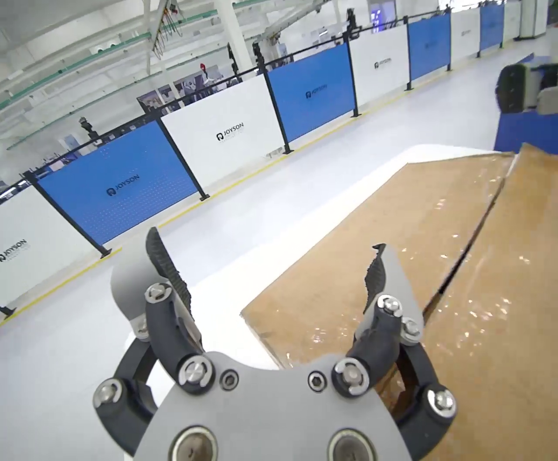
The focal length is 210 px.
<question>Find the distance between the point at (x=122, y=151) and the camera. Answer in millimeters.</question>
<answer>about 2256 mm</answer>
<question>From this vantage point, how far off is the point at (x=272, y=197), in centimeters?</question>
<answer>about 221.9 cm</answer>
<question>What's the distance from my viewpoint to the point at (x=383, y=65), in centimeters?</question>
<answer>about 329.6 cm</answer>
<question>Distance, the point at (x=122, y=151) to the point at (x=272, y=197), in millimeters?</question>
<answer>about 1759 mm</answer>
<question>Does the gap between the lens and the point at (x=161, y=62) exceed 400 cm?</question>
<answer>yes</answer>
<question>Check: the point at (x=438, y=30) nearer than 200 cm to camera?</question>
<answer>no</answer>
